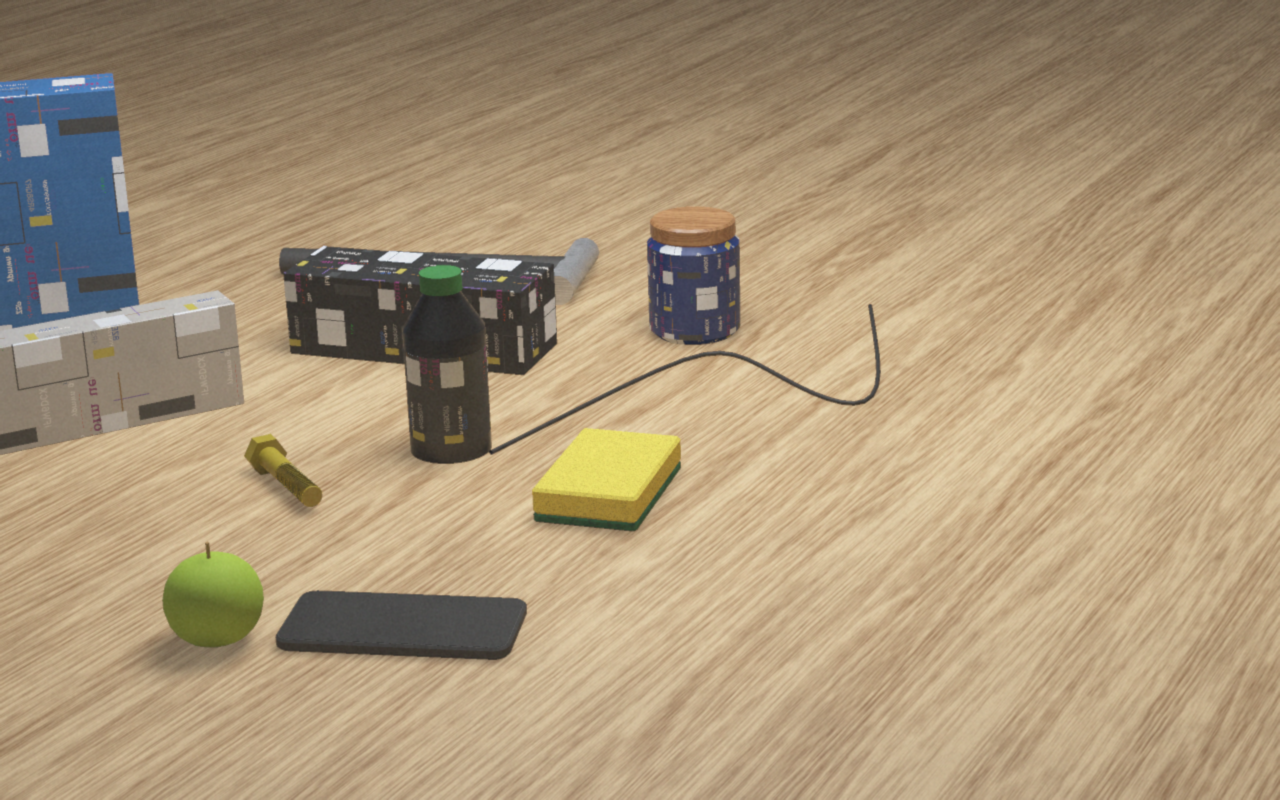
Tell me the distance between the camera and the bottle at pixel (446, 372). Use metres. 1.59 metres
How far is the bottle at pixel (446, 372) located from the jar at pixel (693, 275)? Use metres. 0.29 metres
Give the depth of the box at pixel (385, 289) relative to the camera. Use metres. 1.79 metres
Which sits closer to the camera, the surface at (922, 482) or the jar at pixel (693, 275), in this frame? the surface at (922, 482)
Looking at this photo, what's the depth of the surface at (864, 522)? Use metres. 1.50 metres
Depth-wise, the surface at (82, 516) or the surface at (66, 173): which comes first? the surface at (82, 516)
camera to the surface at (402, 497) distance pls
Use metres. 1.56 metres
